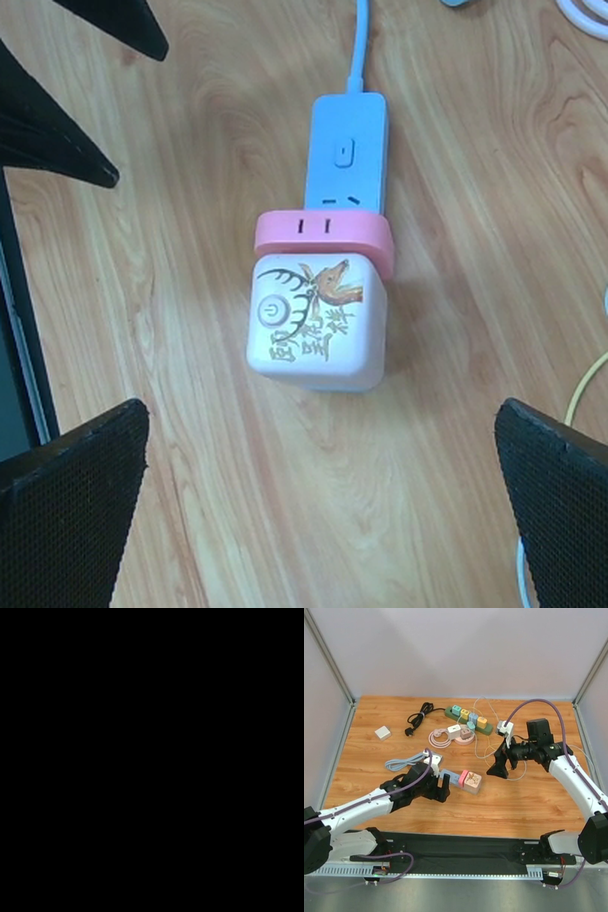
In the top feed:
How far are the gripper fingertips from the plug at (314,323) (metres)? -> 0.111 metres.
